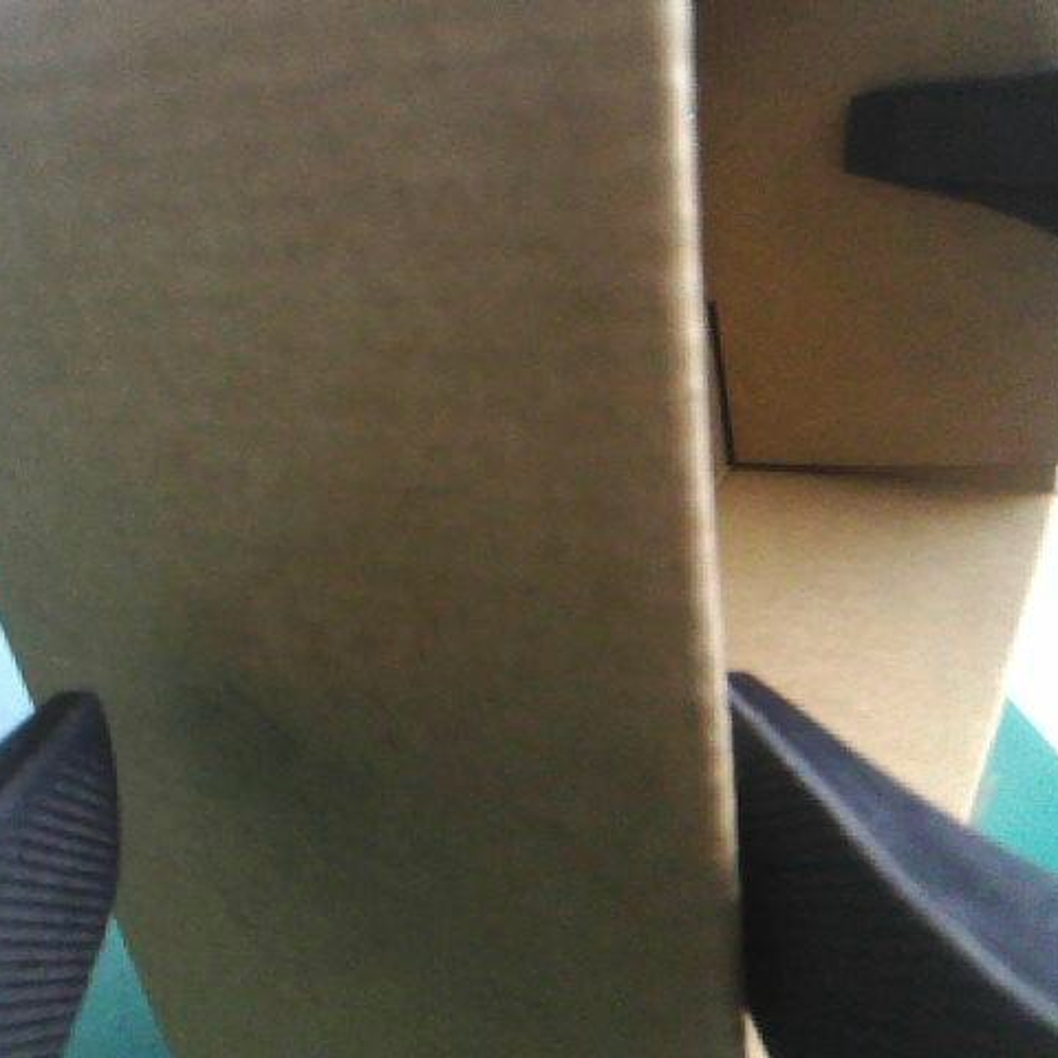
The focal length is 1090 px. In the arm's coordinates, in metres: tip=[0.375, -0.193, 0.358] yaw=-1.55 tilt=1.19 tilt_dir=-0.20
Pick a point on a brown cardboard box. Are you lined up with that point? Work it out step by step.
Brown cardboard box: at (289, 314)
Going straight down, the gripper lands at: (275, 891)
Error right in the image ≈ -0.032 m
Error up in the image ≈ 0.013 m
Image right, in the arm's axes = (cos(yaw), sin(yaw)) = (cos(-1.55), sin(-1.55)) = (0.021, -1.000)
Image up, in the arm's axes = (-sin(yaw), cos(yaw)) = (1.000, 0.021)
Move = error right × image right + error up × image up = -0.032 × (0.021, -1.000) + 0.013 × (1.000, 0.021) = (0.012, 0.032) m
Goal = tip + move = (0.375, -0.193) + (0.012, 0.032) = (0.387, -0.161) m
Distance to move = √(0.012² + 0.032²) = 0.034 m
Lined up (within 0.02 m)? 0.034 ≥ 0.02, so no
